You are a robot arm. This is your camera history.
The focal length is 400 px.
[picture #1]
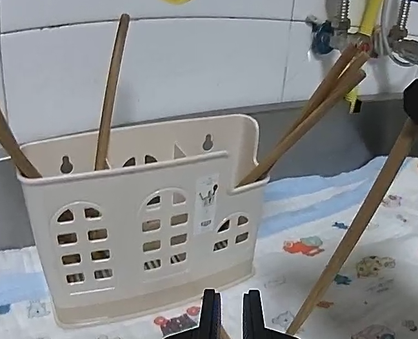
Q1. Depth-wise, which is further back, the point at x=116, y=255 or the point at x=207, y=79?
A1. The point at x=207, y=79.

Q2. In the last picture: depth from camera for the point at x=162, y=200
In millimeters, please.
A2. 280 millimetres.

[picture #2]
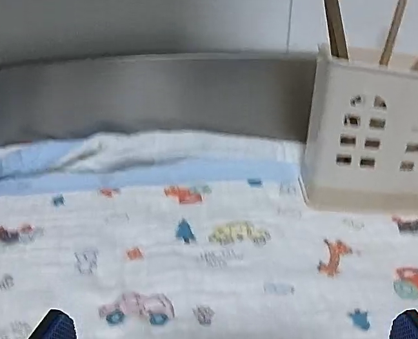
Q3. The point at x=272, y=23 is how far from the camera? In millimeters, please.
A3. 410 millimetres.

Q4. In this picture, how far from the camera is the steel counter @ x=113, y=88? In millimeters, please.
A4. 407 millimetres.

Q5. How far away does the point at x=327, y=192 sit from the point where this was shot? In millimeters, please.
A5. 357 millimetres.

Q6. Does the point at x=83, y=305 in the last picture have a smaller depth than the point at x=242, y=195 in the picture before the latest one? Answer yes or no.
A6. Yes.

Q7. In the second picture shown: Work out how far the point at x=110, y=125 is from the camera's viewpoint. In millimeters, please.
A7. 428 millimetres.

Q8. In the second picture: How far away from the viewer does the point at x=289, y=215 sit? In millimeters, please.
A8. 353 millimetres.

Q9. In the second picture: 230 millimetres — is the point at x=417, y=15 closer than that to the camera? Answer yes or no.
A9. No.

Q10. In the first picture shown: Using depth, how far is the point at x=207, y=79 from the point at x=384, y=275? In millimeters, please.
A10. 288 millimetres.

